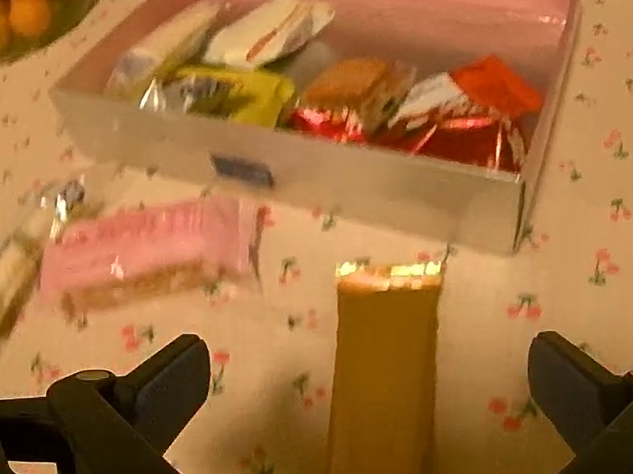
To reach the pink box located at (439, 7) from the image centre, should the gripper move towards or away from the image's right edge?
a. towards b. away from
a
Suppose the picture is rotated 270 degrees counterclockwise. Is the pink wafer pack then in the bottom or top half?
a. bottom b. top
b
Would the horizontal pixel coordinate of the centre be smaller than that of the pink wafer pack?
a. yes b. no
b
Which image half, right or left, should the arm drop a lid in so it is on the other side from the part of the pink box located at (439, 7)?
a. left b. right
a
